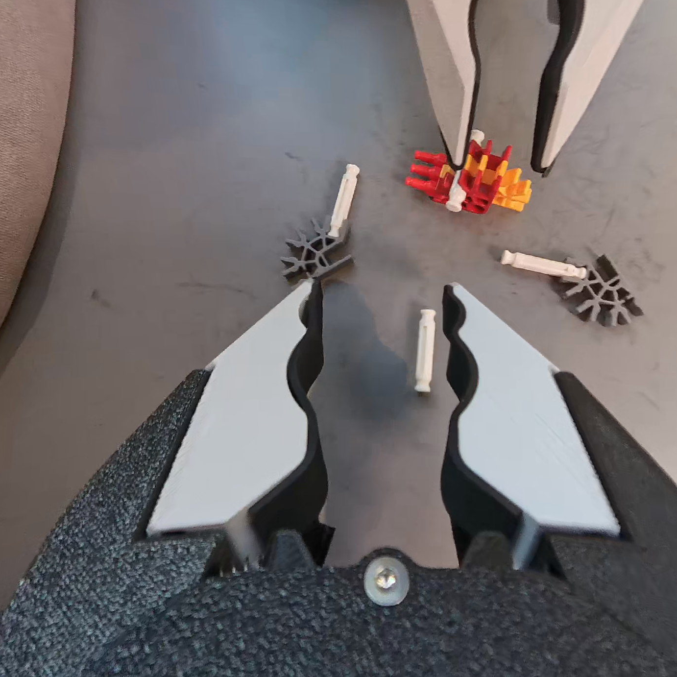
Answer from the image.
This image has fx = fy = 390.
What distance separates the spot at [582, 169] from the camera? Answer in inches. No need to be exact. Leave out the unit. 6
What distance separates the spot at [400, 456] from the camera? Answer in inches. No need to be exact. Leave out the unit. 6
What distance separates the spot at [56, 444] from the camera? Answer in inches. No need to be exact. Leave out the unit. 7
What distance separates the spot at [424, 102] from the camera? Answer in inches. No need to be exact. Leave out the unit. 7
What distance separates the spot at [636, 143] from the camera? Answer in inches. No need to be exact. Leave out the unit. 6
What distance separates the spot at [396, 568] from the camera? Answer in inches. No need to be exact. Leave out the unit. 2
